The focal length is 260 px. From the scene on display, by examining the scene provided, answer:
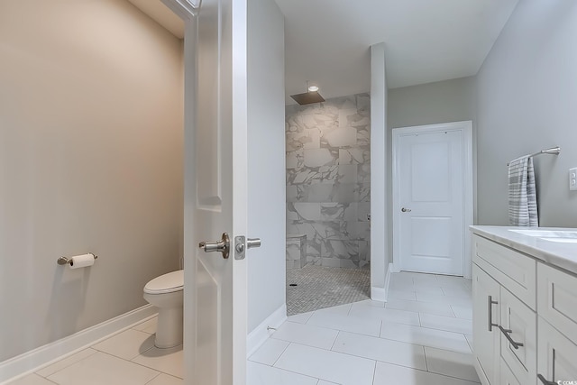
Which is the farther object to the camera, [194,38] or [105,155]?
[105,155]

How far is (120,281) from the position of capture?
2070 mm

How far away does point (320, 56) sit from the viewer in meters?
2.92

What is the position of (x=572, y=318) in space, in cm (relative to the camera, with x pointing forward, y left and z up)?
(57, -63, -28)

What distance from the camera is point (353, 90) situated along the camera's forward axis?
12.7 ft

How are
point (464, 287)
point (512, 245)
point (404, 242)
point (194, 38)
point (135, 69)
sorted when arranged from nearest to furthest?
point (512, 245), point (194, 38), point (135, 69), point (464, 287), point (404, 242)

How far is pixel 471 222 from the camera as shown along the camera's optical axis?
11.0 ft

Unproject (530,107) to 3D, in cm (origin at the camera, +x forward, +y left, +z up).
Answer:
(191, -181, 63)

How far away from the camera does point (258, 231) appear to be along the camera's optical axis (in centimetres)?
187

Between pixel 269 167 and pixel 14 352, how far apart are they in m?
1.92

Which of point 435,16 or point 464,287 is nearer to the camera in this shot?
point 435,16

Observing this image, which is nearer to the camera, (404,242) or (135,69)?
(135,69)

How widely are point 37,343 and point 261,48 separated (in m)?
2.46

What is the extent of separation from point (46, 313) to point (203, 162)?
163 cm

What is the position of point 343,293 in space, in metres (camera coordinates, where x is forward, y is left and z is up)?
(2.87, -0.62, -1.13)

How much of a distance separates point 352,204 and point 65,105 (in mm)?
3499

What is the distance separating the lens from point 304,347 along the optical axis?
5.89 ft

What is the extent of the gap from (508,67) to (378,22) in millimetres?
1228

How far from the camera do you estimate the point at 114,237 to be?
2.05 meters

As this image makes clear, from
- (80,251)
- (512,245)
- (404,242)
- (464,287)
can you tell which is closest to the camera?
(512,245)

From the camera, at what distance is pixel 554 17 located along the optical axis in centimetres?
160

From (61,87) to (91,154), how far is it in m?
0.47

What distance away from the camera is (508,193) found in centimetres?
237
